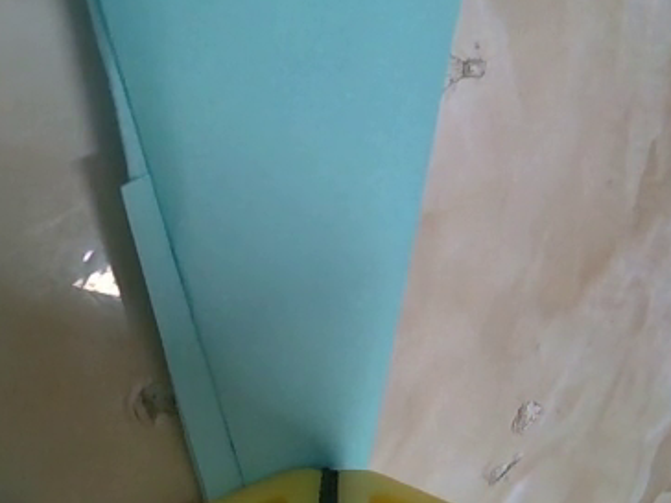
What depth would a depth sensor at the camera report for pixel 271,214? Looking through the camera, pixel 271,214 is about 7.3 centimeters away.
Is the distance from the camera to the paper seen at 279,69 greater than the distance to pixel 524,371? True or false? false
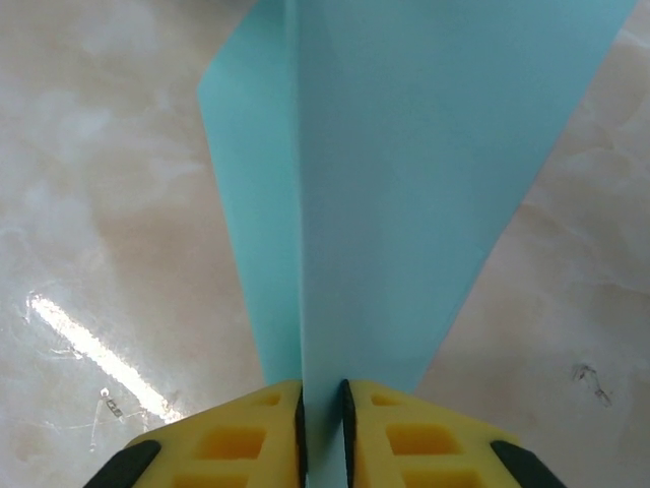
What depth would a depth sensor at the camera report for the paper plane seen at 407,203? Looking through the camera, the paper plane seen at 407,203 is about 11.4 centimeters away.
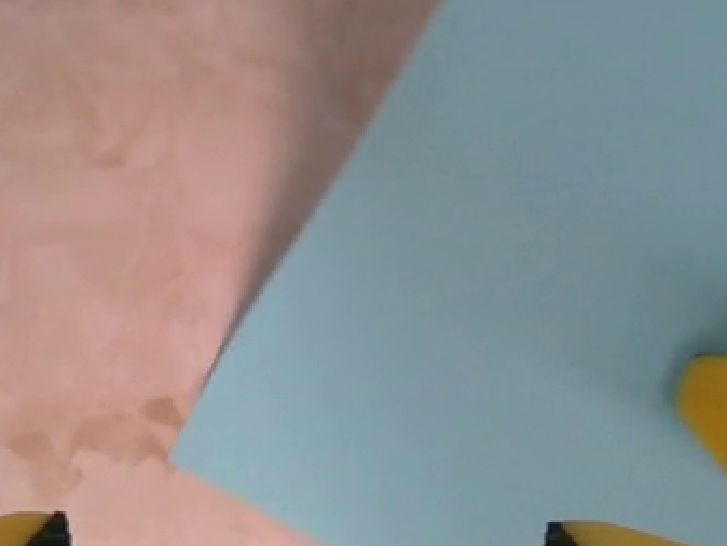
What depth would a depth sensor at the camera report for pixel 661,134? Looking through the camera, pixel 661,134 is about 20.8 centimeters away.
